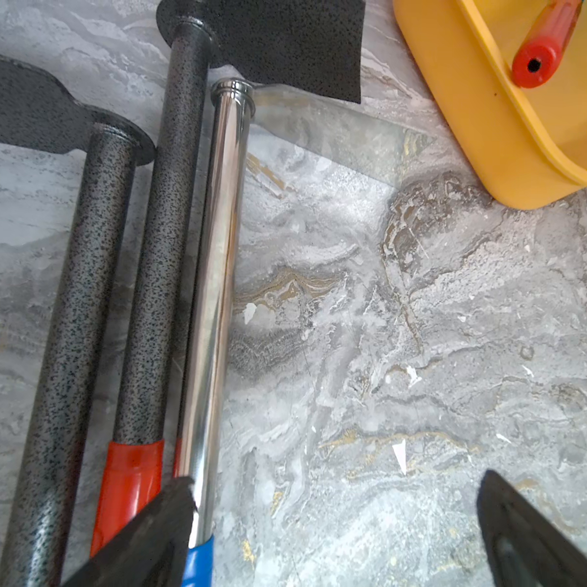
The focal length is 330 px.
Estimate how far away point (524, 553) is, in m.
0.074
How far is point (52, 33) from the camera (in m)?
0.203
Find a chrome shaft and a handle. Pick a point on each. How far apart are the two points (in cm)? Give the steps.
Chrome shaft: pixel (208, 341), depth ≈ 17.0 cm
Handle: pixel (537, 59), depth ≈ 19.2 cm
Offset across the image ≈ 23.7 cm
Depth offset = 19.2 − 17.0 = 2.2 cm
Straight-line distance = √(offset across the image² + depth offset²) = √(23.7² + 2.2²) = 23.8 cm
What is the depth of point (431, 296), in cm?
24.2
